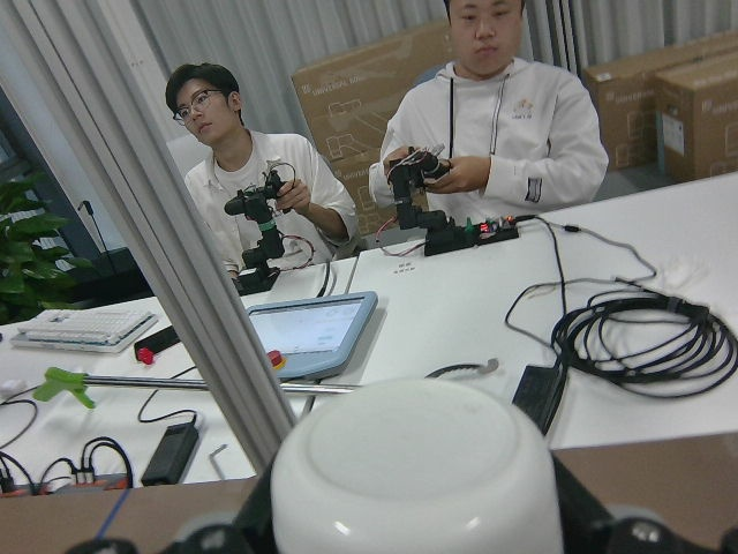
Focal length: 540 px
Where along the depth axis is the point at <414, 473>, counting from the camera? No need to be exact. Reply in plain English. -> About 12 centimetres from the camera.
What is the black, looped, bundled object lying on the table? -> A coiled cable
Depth of pixel <437, 503> from the viewer? No need to be exact. Reply in plain English. -> Depth: 11 centimetres.
What is the distance between the camera and pixel <633, 103>? No need to be exact. Reply in plain English. -> Roughly 264 centimetres.
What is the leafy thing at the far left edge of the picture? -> A green plant
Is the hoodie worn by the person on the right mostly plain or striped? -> Plain
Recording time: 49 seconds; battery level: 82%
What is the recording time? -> 49 seconds
